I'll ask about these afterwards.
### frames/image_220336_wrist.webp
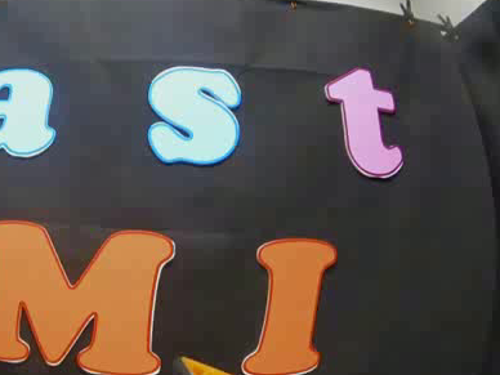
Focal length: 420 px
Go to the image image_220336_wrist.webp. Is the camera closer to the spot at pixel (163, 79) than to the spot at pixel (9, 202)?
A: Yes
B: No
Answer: B
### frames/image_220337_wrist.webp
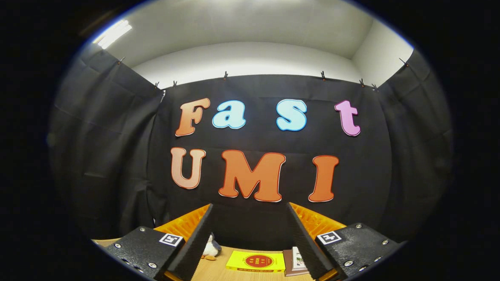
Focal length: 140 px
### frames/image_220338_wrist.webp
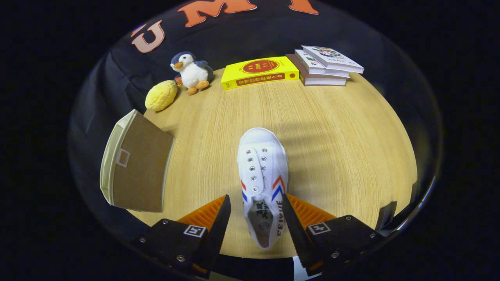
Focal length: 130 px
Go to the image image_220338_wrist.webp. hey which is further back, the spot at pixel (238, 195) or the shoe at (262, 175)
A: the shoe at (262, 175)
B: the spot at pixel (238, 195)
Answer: B
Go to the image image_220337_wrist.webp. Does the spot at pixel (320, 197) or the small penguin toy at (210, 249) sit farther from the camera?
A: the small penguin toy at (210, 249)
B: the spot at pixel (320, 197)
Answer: B
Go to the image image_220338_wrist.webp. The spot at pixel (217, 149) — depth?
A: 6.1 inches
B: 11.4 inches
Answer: B
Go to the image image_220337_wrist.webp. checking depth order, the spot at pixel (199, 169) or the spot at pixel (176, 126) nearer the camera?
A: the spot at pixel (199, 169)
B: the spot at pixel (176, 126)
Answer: A
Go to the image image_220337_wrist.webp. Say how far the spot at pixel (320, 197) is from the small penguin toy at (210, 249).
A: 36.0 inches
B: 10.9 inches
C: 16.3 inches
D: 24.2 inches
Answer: D
